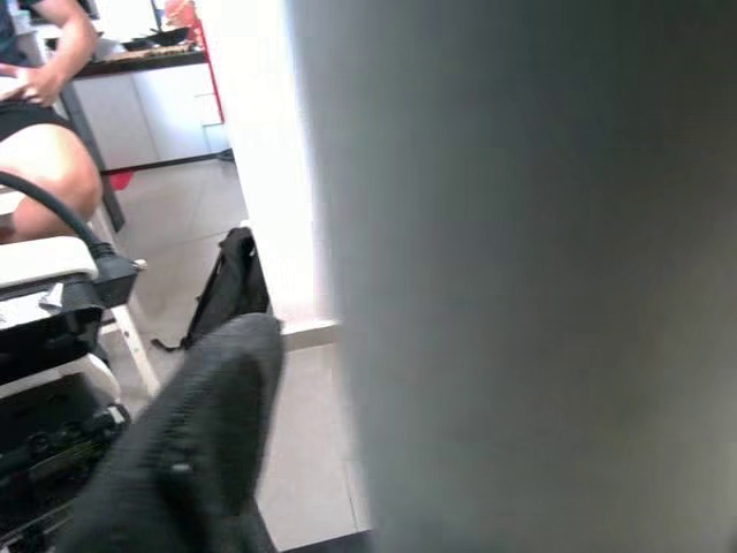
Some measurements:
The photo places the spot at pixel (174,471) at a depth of 2.4 in.
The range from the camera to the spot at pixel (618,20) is 3.5 in.
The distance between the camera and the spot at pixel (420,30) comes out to 4.2 in.
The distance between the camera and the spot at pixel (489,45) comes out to 3.9 in.
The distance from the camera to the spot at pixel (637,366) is 3.1 in.
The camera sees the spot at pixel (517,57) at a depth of 3.8 in.
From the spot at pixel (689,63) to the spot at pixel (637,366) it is 2.2 in.
